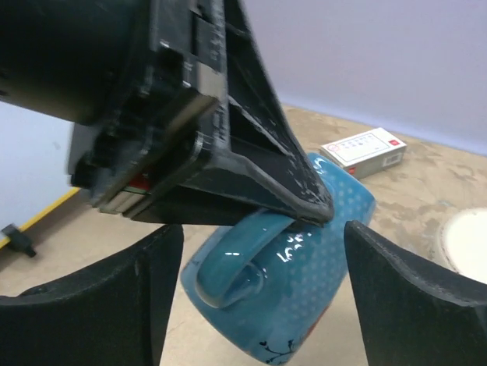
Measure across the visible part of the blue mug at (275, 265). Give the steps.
True span ≈ 10.1 cm
Edge pixels: (221, 333), (348, 174)
Apparent span = √((348 - 221)² + (333 - 174)²) = 203 px
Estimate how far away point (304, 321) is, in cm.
15.6
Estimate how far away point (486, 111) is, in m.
0.502
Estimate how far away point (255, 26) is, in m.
0.601
